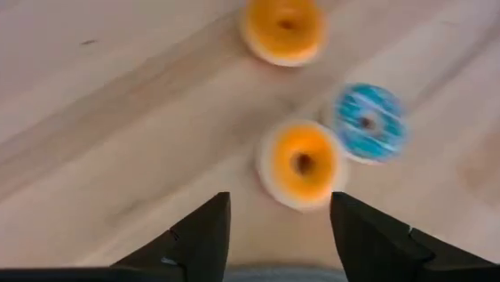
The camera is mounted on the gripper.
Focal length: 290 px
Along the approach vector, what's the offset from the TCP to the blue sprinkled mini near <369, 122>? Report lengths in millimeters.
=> 72 millimeters
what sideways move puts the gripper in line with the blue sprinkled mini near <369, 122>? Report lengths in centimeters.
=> 5.5 centimeters to the right
